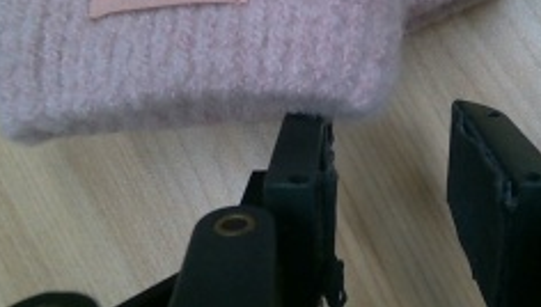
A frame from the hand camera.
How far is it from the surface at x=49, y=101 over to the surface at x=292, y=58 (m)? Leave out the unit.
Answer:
0.044
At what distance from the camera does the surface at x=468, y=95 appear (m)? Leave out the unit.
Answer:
0.112
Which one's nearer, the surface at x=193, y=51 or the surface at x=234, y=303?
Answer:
surface at x=234, y=303
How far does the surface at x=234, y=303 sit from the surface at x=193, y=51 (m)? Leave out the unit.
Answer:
0.045
